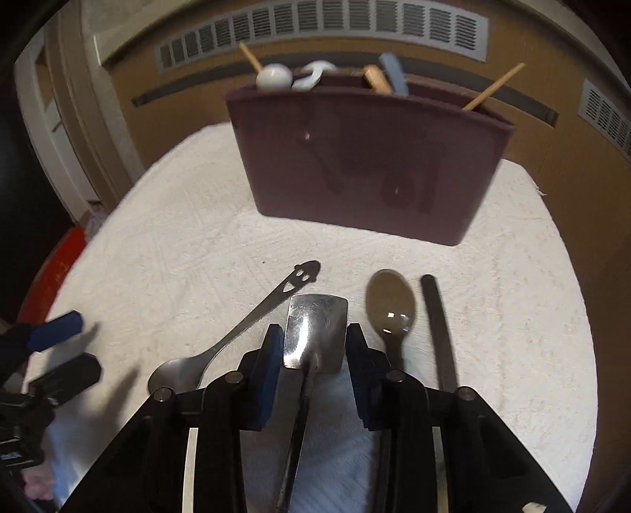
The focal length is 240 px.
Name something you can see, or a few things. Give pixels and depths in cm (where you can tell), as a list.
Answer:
- small shovel-shaped steel spoon (316, 328)
- white-covered bench (178, 257): 17.9 cm
- maroon plastic caddy (367, 166): 14.8 cm

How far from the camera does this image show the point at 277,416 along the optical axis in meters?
0.107

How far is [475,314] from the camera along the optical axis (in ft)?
0.434

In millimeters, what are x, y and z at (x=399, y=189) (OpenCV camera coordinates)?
(59, -54, 155)

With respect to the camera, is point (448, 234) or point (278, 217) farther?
point (278, 217)

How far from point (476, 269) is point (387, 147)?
110 millimetres

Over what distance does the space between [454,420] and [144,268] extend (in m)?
0.230

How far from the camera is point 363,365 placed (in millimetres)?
83

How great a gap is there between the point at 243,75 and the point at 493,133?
1.368ft

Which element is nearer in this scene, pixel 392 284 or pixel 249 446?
pixel 249 446

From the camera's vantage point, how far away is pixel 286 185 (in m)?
0.178

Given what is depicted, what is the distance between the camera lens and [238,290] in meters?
0.156

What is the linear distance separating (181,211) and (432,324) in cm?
24.1

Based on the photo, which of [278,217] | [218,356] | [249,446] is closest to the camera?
[249,446]

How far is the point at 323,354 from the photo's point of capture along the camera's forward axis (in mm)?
115

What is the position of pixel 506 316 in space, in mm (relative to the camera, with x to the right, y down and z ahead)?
(134, 34, 128)

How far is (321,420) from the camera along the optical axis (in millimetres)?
105

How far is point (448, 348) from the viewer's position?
12.1 cm
